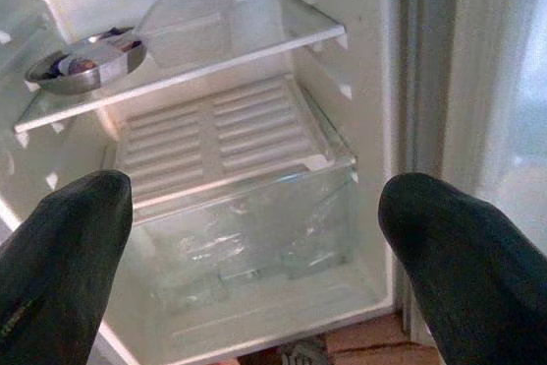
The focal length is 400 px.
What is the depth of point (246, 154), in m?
0.54
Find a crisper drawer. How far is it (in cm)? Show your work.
Location: (239, 263)
Edge pixels: (190, 103), (254, 348)
Size in pixels = √((254 − 190)² + (348 − 103)²) = 253 px
Physical size ≈ 40.6 cm
Distance from the camera = focal length × physical size / size in pixels = 400 × 40.6 / 253 = 64.2 cm
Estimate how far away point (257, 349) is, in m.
0.62
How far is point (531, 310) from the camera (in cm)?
5.9
